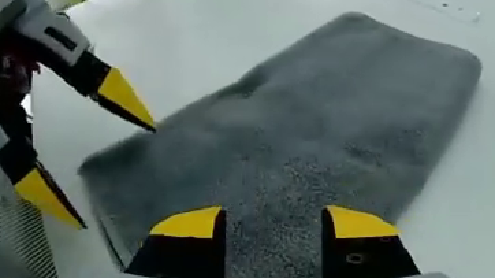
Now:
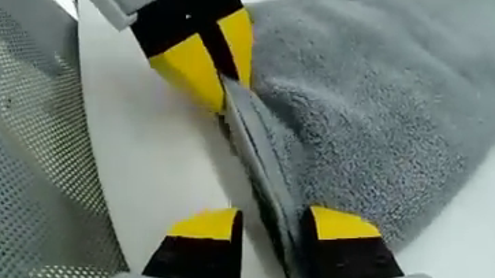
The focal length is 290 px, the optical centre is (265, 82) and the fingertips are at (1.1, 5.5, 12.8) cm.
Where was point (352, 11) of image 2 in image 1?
[245, 111]
